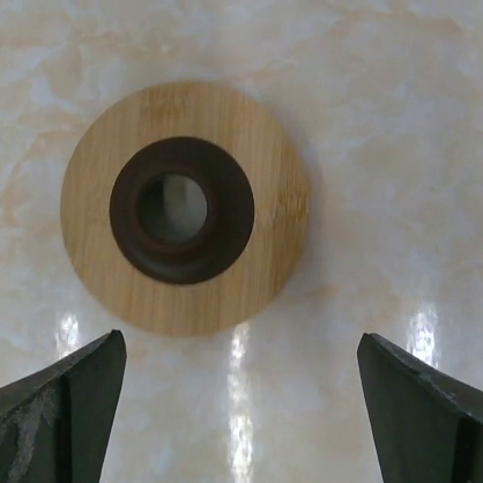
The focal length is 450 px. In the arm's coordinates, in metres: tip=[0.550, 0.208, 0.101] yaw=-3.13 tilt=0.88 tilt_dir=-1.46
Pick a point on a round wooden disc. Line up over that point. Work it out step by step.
Round wooden disc: pixel (210, 112)
Going straight down, the gripper lands at: (262, 322)
Offset right in the image ≈ -0.023 m
Offset up in the image ≈ 0.097 m
Image right, in the arm's axes = (cos(yaw), sin(yaw)) = (cos(-3.13), sin(-3.13)) = (-1.000, -0.012)
Image up, in the arm's axes = (-sin(yaw), cos(yaw)) = (0.012, -1.000)
Move = offset right · image right + offset up · image up = -0.023 · (-1.000, -0.012) + 0.097 · (0.012, -1.000) = (0.024, -0.097) m
New position = tip + move = (0.550, 0.208) + (0.024, -0.097) = (0.574, 0.111) m
Distance to move = √(0.024² + (-0.097)²) = 0.100 m
Lined up already (within 0.02 m)? 0.100 ≥ 0.02, so no
